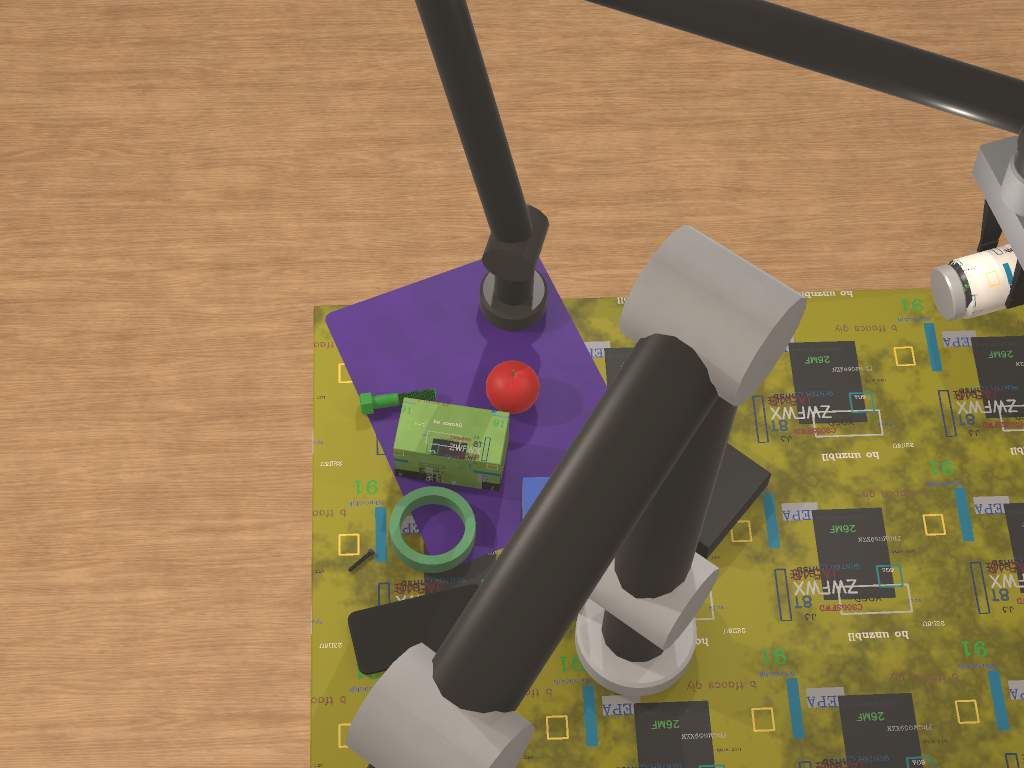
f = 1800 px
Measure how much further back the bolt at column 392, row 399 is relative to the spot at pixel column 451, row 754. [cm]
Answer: The bolt at column 392, row 399 sits deeper in the scene than the spot at pixel column 451, row 754, by 77 centimeters.
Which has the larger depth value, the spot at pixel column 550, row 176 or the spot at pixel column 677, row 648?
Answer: When the spot at pixel column 550, row 176 and the spot at pixel column 677, row 648 are compared by camera distance, the farther is the spot at pixel column 550, row 176.
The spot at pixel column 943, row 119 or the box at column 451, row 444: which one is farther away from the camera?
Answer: Between the box at column 451, row 444 and the spot at pixel column 943, row 119, the one that lies farther from the camera is the spot at pixel column 943, row 119.
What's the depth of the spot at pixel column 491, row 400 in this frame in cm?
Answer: The range from the camera to the spot at pixel column 491, row 400 is 214 centimeters.
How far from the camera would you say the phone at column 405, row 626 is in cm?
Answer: The phone at column 405, row 626 is at a depth of 202 centimeters.
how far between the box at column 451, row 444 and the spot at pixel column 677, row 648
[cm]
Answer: The box at column 451, row 444 and the spot at pixel column 677, row 648 are 34 centimeters apart.
